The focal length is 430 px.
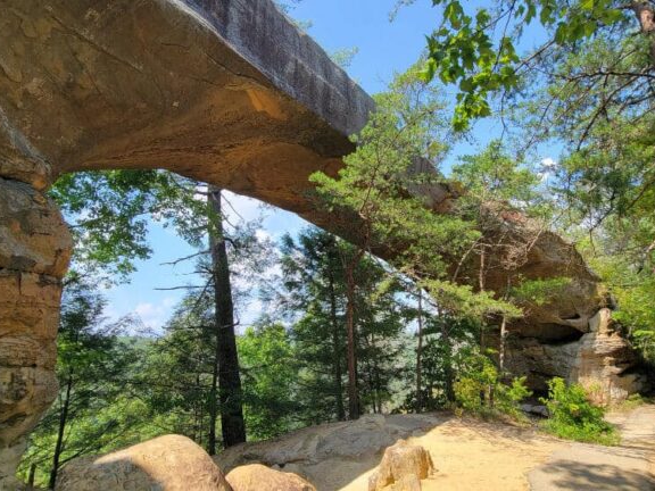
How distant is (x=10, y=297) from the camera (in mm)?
4274

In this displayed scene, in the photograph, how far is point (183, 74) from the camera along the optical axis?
20.9 ft

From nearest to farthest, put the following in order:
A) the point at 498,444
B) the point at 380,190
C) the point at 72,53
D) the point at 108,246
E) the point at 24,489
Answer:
1. the point at 24,489
2. the point at 72,53
3. the point at 498,444
4. the point at 380,190
5. the point at 108,246

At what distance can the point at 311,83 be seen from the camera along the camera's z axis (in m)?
8.06

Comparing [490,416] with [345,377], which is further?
[345,377]

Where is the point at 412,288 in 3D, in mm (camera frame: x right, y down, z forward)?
(2117, 1057, 10528)

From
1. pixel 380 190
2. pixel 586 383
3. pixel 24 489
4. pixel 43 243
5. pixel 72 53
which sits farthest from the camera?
pixel 586 383

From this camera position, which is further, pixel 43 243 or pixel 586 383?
pixel 586 383

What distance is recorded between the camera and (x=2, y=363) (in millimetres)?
4200

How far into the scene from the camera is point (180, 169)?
921 cm

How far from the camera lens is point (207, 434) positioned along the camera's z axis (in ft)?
38.0

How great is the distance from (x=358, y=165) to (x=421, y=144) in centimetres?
136

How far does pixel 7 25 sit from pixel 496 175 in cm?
938

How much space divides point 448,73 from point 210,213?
8.68m

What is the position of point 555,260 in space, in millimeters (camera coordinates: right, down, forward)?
(6831, 456, 12595)

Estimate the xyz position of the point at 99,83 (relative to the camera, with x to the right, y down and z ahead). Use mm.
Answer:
(-3066, -2185, 5784)

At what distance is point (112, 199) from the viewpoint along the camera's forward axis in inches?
407

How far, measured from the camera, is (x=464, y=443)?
7312 millimetres

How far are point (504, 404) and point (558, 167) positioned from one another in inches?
231

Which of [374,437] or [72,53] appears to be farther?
[374,437]

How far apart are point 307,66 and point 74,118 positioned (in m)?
4.11

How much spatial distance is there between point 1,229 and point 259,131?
493cm

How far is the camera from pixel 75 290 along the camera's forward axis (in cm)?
971
